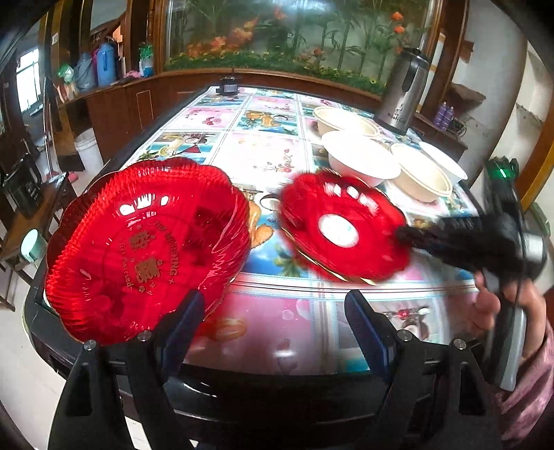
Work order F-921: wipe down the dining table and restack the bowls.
[request] From the camera's point of view, which is nearer: the surface at 149,85 or the large red plate seen at 145,242?
[reply] large red plate seen at 145,242
[request] Give me the depth of the wooden cabinet seen at 114,100. In centimetres, please.
[reply] 91.8
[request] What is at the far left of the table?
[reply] It is a pair of red bowls, one nested inside the other.
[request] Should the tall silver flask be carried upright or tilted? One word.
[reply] Upright
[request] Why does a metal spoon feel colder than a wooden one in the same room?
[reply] Metal conducts heat away from your hand faster than wood does.
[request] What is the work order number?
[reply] F-921
[request] Straight-line distance, the large red plate seen at 145,242 to the wooden cabinet seen at 114,100? In centimetres, please.
[reply] 151.1
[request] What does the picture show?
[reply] A black gripper is over a table with a colourful patterned cloth, red and white bowls and a silver flask, with a person's hand holding a black device on the right.
